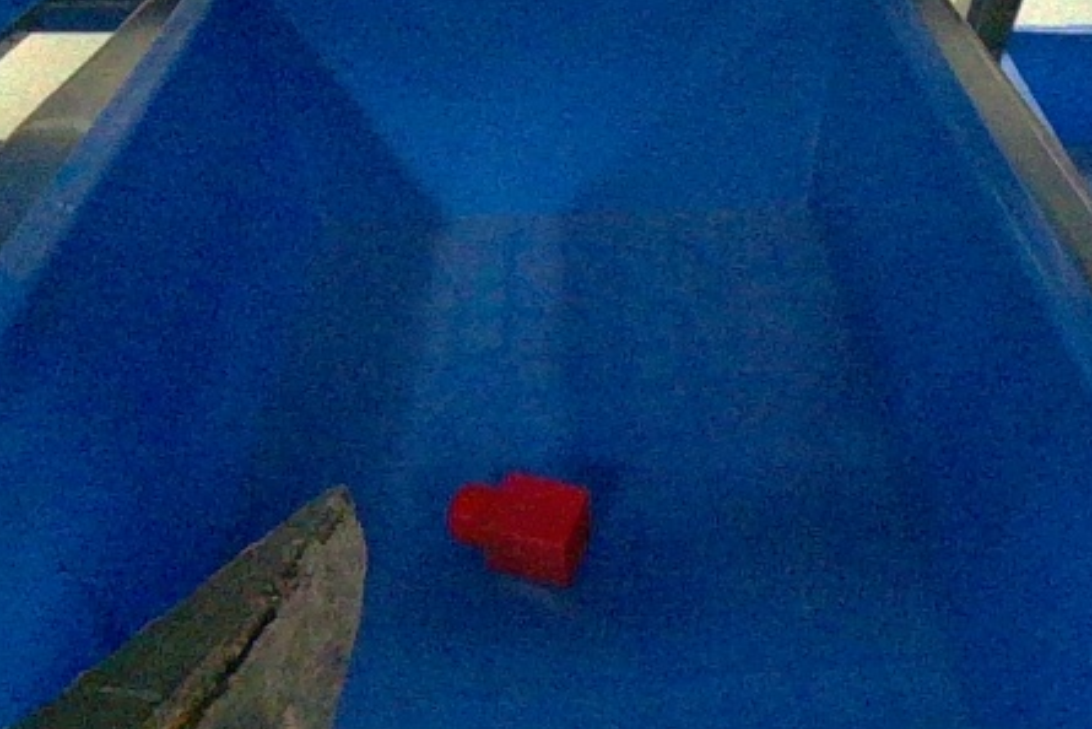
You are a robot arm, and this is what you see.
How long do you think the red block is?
6.2 centimetres.
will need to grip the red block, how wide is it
4.4 centimetres.
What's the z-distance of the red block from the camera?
40.8 centimetres.
